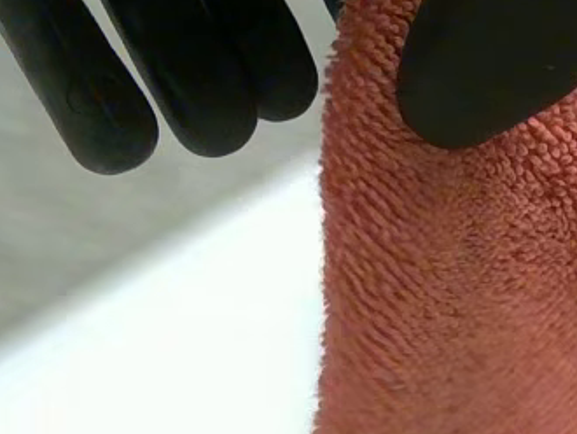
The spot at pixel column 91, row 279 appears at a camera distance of 0.631 m.
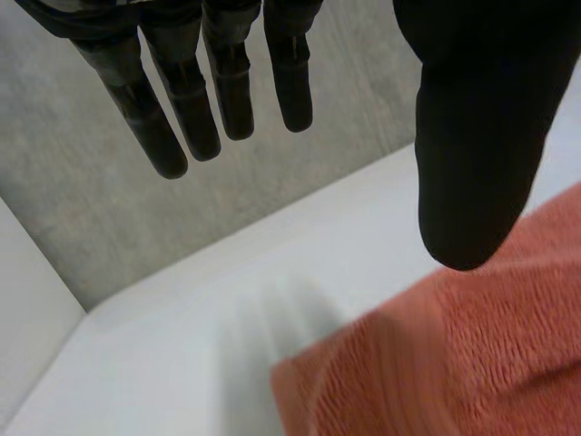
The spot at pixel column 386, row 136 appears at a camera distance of 0.612 m.
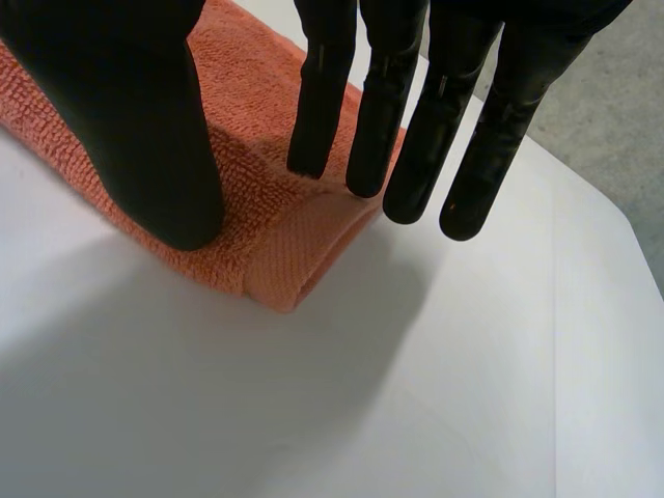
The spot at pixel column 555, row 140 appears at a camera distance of 0.561 m.
